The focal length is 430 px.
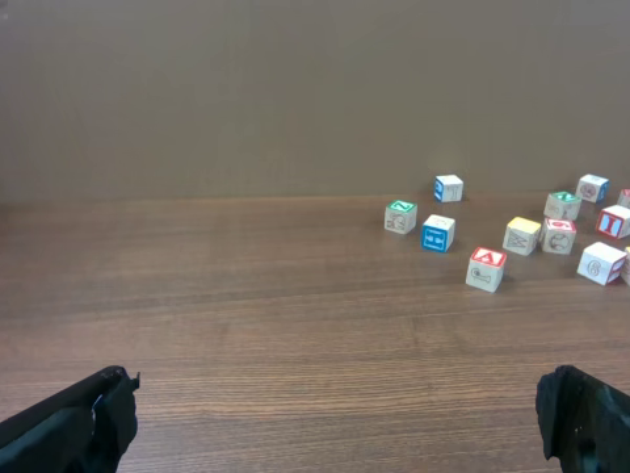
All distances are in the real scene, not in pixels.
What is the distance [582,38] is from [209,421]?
613mm

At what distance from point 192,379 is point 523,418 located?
0.242 meters

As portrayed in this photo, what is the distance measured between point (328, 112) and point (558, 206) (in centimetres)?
33.1

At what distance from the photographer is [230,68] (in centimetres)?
55.4

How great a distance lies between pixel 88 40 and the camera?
0.540 metres

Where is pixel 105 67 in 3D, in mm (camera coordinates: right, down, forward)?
(-263, -213, 556)

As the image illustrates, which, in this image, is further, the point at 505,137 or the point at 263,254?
the point at 505,137

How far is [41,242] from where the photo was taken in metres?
0.531

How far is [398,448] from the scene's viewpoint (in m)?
0.270

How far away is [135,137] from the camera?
0.598 metres

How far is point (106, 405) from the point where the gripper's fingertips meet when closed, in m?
0.048

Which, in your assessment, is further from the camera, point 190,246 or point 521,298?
point 190,246

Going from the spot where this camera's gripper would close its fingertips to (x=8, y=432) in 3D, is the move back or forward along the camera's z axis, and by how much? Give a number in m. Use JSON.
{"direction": "back", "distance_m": 0.027}

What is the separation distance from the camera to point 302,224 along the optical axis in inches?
21.76

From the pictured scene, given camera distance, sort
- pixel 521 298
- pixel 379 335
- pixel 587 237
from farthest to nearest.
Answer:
1. pixel 587 237
2. pixel 521 298
3. pixel 379 335

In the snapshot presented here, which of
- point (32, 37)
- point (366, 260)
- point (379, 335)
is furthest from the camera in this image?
point (32, 37)

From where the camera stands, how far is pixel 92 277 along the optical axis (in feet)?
1.512

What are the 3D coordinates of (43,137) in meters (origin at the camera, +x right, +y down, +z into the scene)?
(-0.365, -0.134, 0.600)

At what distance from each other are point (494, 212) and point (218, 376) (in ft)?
1.381

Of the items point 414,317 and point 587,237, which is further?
point 587,237

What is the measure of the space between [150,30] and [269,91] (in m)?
0.158

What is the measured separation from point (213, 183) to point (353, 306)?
1.071 feet

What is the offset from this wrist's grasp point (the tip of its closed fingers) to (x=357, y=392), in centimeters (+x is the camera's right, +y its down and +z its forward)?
(2.6, 8.1, 21.7)

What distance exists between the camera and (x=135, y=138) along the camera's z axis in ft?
1.965

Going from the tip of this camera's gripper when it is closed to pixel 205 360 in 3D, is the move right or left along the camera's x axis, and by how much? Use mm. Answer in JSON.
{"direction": "left", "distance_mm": 93}

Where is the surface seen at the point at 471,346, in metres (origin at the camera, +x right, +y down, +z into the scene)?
(0.131, 0.092, 0.347)

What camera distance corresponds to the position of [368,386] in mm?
315
